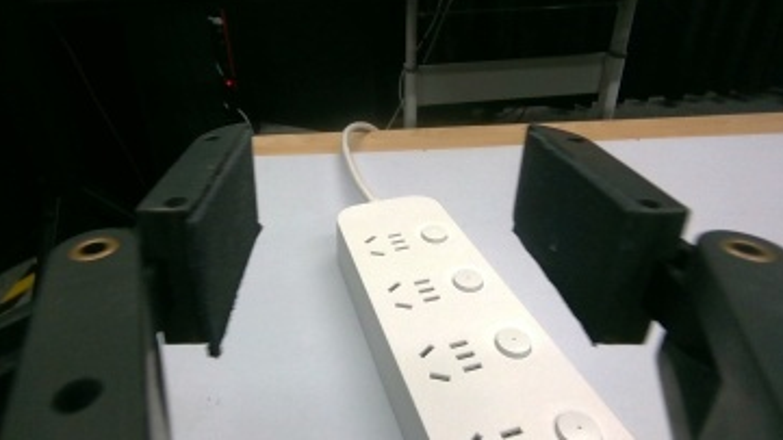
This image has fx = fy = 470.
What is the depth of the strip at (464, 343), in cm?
21.8
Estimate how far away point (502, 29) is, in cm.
224.1
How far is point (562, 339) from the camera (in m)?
0.238
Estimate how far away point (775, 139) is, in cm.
43.3
